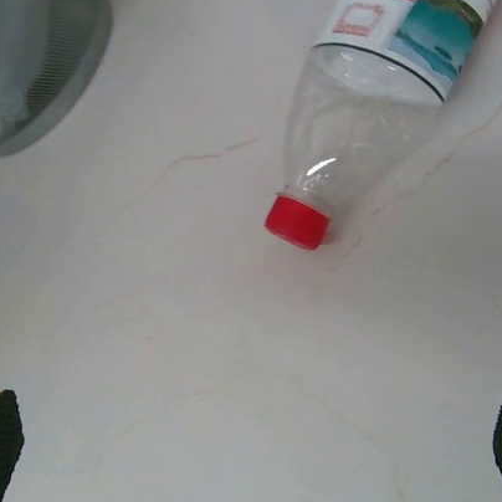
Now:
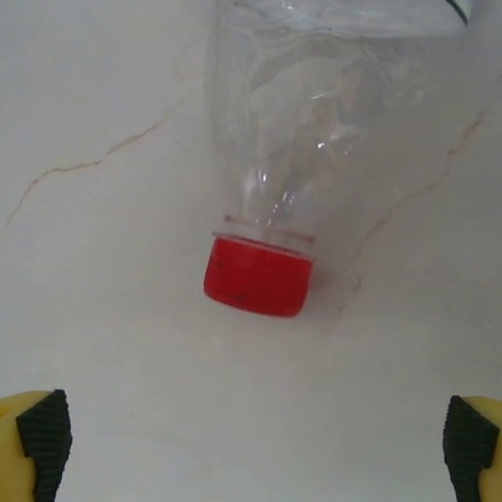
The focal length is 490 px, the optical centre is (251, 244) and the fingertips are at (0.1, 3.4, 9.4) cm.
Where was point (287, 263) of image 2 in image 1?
[315, 215]
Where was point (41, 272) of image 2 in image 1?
[168, 216]
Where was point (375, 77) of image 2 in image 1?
[387, 123]
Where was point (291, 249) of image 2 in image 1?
[319, 208]
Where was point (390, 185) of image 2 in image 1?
[389, 189]
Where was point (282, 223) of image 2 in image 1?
[317, 193]
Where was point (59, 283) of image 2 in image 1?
[177, 223]
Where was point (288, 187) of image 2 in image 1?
[325, 174]
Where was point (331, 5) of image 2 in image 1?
[366, 80]
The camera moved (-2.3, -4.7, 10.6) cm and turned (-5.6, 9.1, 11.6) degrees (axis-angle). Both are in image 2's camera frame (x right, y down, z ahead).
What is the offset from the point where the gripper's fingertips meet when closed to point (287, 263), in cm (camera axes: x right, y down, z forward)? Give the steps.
In image 1: (315, 215)
Lens distortion: small
Corrected for the turn = (315, 215) rotated by (5.6, -9.1, -11.6) degrees = (226, 163)
Disparity in y = 163 - 263 = -100 px
Pixels from centre = 163 - 244 = -81 px
Depth = (focal length · move down - pixels from centre · move ahead) / disparity = (490 · (-4.7) - (-81) · 10.6) / (-100) = (-2303 - (-858.6)) / (-100) = -1444.4 / (-100) = 14.4 cm
Right of the camera = (x - centre x) · depth / focal length = (287 - 251) · 14.4 / 490 = 1.1 cm
Down from the camera = (y - centre y) · depth / focal length = (263 - 244) · 14.4 / 490 = 0.6 cm
From the fingertips = (right, down, depth) - fingertips = (1.1, 0.6, 14.4) - (0.1, 3.4, 9.4) = (1.0, -2.8, 5.0) cm
Would the fingertips close on that exact spot? no
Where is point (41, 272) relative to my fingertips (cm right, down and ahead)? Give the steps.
In image 1: (168, 216)
Lens distortion: small
Corrected for the turn = (168, 216) rotated by (5.6, -9.1, -11.6) degrees = (75, 192)
Disparity in y = 192 - 272 = -80 px
Pixels from centre = 192 - 244 = -52 px
Depth = (focal length · move down - pixels from centre · move ahead) / disparity = (490 · (-4.7) - (-52) · 10.6) / (-80) = (-2303 - (-551.2)) / (-80) = -1751.8 / (-80) = 21.9 cm
Right of the camera = (x - centre x) · depth / focal length = (41 - 251) · 21.9 / 490 = -9.4 cm
Down from the camera = (y - centre y) · depth / focal length = (272 - 244) · 21.9 / 490 = 1.3 cm
From the fingertips = (right, down, depth) - fingertips = (-9.4, 1.3, 21.9) - (0.1, 3.4, 9.4) = (-9.5, -2.1, 12.5) cm
Would the fingertips close on that exact spot? no
